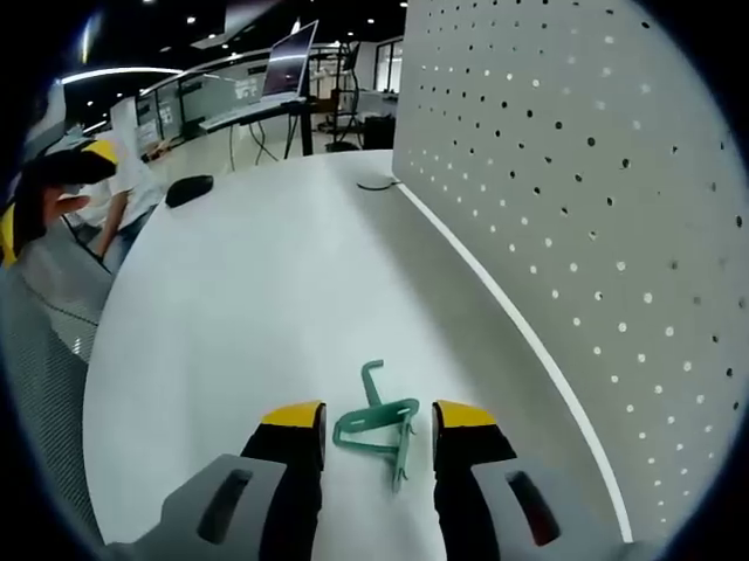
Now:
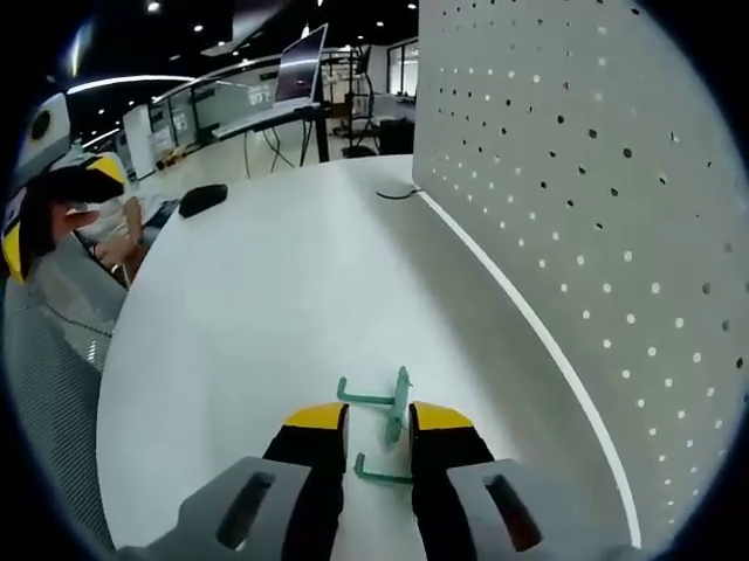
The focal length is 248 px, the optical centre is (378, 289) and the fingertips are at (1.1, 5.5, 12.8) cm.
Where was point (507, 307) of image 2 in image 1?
[491, 307]
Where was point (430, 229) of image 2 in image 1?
[410, 222]
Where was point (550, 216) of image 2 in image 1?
[543, 222]
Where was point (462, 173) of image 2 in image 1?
[452, 174]
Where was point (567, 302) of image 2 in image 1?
[557, 307]
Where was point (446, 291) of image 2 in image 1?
[428, 285]
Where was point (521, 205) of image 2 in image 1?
[513, 209]
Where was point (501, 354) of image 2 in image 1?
[486, 352]
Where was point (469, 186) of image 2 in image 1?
[459, 187]
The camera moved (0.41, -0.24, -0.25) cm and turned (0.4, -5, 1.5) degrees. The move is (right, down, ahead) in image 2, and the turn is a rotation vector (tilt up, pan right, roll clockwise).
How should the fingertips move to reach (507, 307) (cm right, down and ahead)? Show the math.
Match in image 1: (491, 307)
Lens distortion: too large to triangulate
Depth by eye ≈ 18.8 cm
Right of the camera ≈ 10.8 cm
Down from the camera ≈ 1.6 cm
From the fingertips = (right, down, depth) - fingertips = (10.8, 1.6, 18.8) - (1.1, 5.5, 12.8) = (9.7, -3.9, 6.0) cm
Between the fingers? no
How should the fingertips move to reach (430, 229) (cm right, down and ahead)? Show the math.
Match in image 1: (410, 222)
Lens distortion: small
Without the rotation = (410, 222) rotated by (-0.4, 5, -1.5) degrees = (430, 222)
Disparity in y = 222 - 229 = -7 px, too small to triangulate
Depth by eye ≈ 26.5 cm
Right of the camera ≈ 5.7 cm
Down from the camera ≈ -6.6 cm
From the fingertips = (right, down, depth) - fingertips = (5.7, -6.6, 26.5) - (1.1, 5.5, 12.8) = (4.6, -12.1, 13.7) cm
Between the fingers? no
